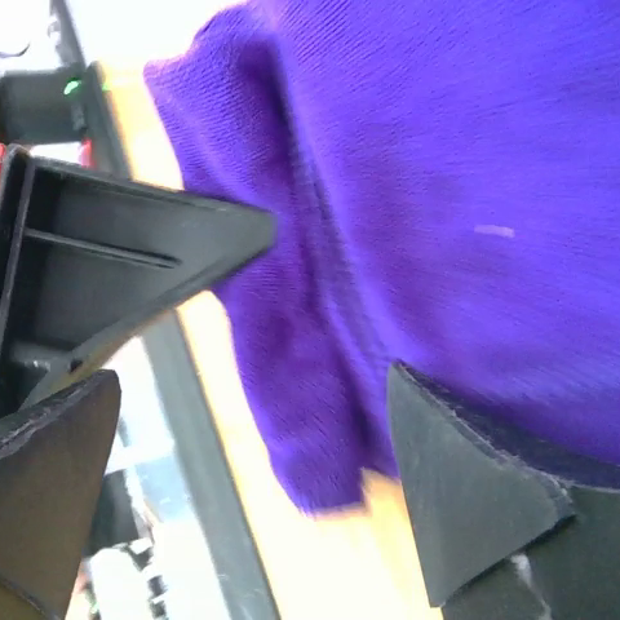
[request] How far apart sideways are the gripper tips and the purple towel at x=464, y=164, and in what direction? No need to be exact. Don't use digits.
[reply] five centimetres to the right
